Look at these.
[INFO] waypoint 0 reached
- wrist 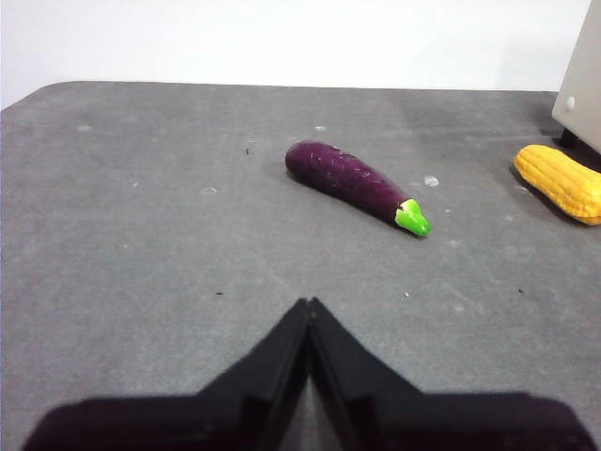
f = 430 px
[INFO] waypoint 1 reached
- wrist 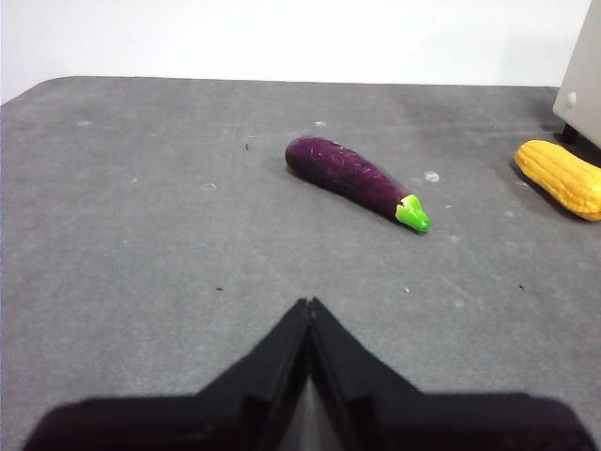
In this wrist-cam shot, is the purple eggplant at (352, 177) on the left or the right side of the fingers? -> right
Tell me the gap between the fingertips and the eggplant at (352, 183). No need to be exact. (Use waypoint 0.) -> 279 mm
